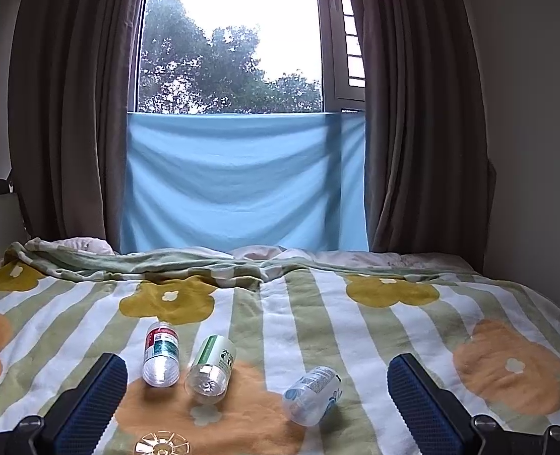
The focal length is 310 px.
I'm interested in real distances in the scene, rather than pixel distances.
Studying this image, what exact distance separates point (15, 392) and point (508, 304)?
103.5cm

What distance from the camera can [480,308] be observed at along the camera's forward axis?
1.914 feet

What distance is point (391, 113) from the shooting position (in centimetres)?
111.9

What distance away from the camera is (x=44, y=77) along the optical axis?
94.1 cm

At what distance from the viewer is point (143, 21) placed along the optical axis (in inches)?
45.35

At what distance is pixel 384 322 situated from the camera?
1.959ft

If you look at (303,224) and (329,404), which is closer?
(329,404)

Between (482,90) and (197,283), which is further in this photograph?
(482,90)

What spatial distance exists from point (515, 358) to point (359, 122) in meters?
1.111

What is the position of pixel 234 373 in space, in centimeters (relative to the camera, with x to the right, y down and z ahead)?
(-7.3, 24.1, 47.0)

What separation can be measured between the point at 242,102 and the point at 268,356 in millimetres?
1103

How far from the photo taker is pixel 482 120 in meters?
1.072

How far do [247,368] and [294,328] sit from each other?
149 millimetres

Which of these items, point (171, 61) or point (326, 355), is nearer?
point (326, 355)

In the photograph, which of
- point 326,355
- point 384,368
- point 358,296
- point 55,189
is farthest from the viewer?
point 55,189

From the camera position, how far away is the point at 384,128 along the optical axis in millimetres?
1138

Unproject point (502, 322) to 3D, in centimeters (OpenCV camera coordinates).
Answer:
(50.7, 18.8, 54.1)

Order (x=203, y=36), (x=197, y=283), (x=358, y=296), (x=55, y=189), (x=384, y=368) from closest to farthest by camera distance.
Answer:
(x=384, y=368), (x=358, y=296), (x=197, y=283), (x=55, y=189), (x=203, y=36)

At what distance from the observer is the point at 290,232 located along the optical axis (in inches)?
52.87

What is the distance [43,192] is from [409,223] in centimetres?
152.8

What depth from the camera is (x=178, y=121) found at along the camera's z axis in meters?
1.225

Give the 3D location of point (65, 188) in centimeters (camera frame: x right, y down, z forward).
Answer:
(-82.2, -18.0, 99.5)

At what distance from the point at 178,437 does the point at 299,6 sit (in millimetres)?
1629
